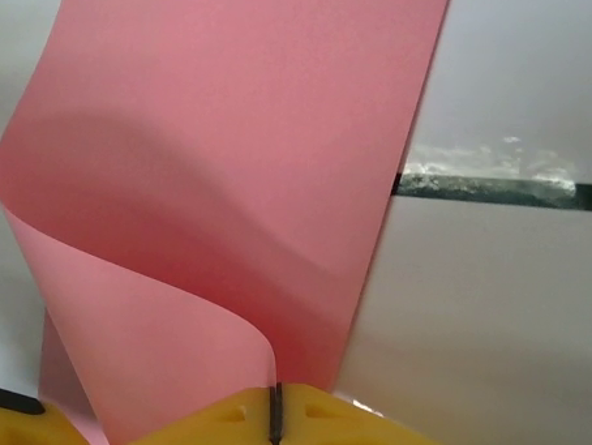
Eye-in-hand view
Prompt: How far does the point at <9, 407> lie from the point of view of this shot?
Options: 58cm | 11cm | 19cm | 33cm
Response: 11cm

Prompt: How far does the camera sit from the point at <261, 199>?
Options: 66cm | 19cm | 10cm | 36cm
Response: 10cm

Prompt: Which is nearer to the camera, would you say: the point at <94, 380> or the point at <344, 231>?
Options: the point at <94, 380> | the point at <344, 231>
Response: the point at <344, 231>

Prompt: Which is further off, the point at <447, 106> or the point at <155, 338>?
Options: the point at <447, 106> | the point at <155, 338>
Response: the point at <155, 338>

